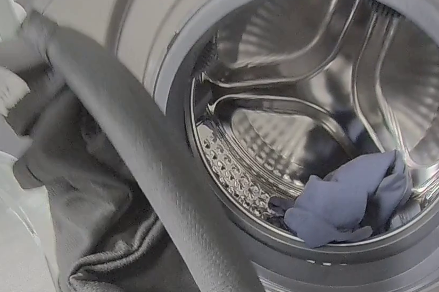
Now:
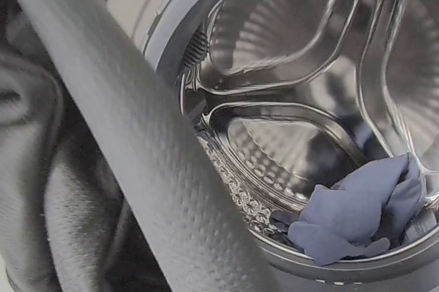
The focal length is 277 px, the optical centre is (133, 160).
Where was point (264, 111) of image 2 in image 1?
[265, 104]
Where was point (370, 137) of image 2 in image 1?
[363, 132]
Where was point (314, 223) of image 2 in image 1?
[307, 210]
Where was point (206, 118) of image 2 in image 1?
[211, 108]
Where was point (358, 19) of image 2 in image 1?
[358, 18]
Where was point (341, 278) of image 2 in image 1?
[329, 260]
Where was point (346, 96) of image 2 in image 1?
[342, 92]
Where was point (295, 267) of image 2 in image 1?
[288, 248]
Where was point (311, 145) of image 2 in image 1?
[309, 135]
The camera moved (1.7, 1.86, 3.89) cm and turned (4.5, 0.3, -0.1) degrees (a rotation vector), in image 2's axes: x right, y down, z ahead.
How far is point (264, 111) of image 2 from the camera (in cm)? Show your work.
Same point in image 1: (265, 104)
Lens distortion: too large to triangulate
Estimated depth ≈ 46.7 cm
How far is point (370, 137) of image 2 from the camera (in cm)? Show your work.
Same point in image 1: (363, 132)
Lens distortion: too large to triangulate
Estimated depth ≈ 34.0 cm
